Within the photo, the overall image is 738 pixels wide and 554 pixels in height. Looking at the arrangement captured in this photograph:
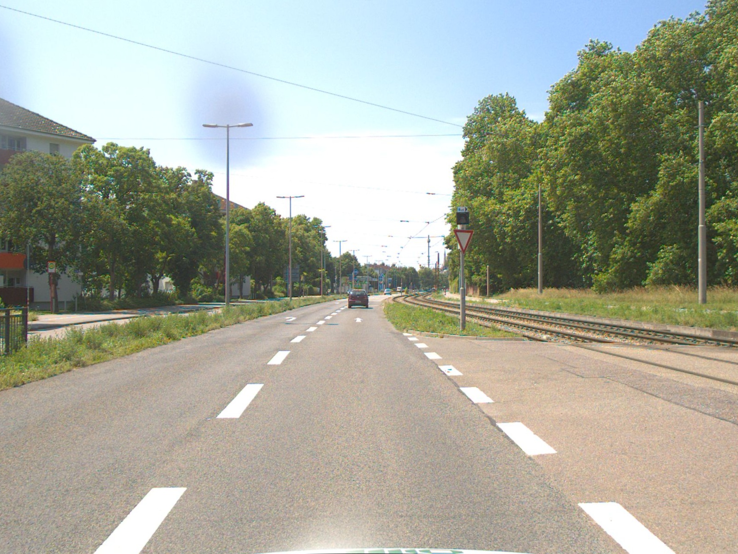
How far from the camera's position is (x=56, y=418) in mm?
8764

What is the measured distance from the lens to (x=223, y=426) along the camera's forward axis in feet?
26.7

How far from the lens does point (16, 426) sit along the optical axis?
830 cm

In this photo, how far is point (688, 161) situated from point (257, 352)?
50631 millimetres

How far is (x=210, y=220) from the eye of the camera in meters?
75.9

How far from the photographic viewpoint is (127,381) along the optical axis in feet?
41.1

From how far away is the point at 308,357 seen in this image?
16.7 meters

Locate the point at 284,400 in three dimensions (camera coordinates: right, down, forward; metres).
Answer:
(-1.15, 1.60, 10.19)

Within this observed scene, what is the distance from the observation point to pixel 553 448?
678 cm

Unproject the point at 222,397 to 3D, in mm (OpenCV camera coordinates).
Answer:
(-2083, 1620, 10541)

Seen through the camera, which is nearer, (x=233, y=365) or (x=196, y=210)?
(x=233, y=365)

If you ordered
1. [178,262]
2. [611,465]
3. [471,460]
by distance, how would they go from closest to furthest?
[611,465], [471,460], [178,262]

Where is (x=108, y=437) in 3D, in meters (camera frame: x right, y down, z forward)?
(-2.67, 1.57, 7.61)

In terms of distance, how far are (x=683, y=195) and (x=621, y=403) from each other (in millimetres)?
49896

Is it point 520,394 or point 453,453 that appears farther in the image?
point 520,394

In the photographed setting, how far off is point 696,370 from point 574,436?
239 inches

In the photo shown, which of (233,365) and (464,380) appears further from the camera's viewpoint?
(233,365)

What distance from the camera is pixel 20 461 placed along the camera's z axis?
6491 mm

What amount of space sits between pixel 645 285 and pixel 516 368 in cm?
4451

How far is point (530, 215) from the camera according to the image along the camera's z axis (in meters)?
76.9

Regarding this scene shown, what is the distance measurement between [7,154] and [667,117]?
52477 millimetres

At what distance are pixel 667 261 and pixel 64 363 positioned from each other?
49272 mm

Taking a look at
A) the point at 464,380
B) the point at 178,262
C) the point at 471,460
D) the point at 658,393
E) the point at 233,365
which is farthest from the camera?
the point at 178,262
